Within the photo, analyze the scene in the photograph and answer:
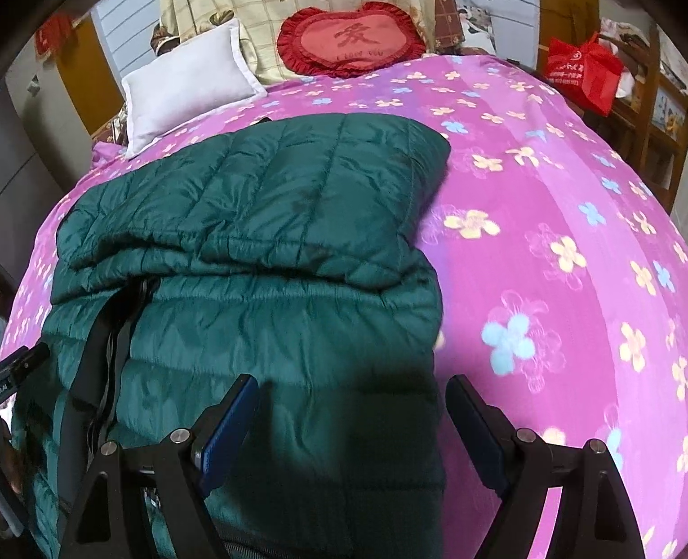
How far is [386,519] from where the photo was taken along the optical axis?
3.18 inches

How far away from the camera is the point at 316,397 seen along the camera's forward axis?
11.9cm

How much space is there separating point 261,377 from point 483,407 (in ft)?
0.34

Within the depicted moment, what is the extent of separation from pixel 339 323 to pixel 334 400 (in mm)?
40

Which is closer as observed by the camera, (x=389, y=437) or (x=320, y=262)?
(x=389, y=437)

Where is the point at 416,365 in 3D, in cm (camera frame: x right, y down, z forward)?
(3.5, 4.0, 12.4)

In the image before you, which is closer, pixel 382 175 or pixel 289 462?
pixel 289 462

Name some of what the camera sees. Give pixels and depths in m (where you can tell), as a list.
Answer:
- red heart-shaped cushion (350,40)
- pink flowered bedsheet (547,210): 0.204 m
- dark green quilted jacket (255,237): 0.143 m
- red bag (583,71)
- white pillow (188,85)

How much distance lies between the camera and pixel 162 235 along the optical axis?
151 millimetres

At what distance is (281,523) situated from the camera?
0.08 m

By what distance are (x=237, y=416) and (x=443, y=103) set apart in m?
0.50

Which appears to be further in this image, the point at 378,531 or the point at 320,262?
the point at 320,262

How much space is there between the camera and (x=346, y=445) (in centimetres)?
10.3

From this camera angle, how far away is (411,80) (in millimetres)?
486

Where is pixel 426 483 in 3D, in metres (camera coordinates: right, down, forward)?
(0.035, 0.084, 0.089)

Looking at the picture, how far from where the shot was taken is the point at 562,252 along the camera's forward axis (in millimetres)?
175

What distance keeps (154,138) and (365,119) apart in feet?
2.24

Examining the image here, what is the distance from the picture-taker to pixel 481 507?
0.09 meters
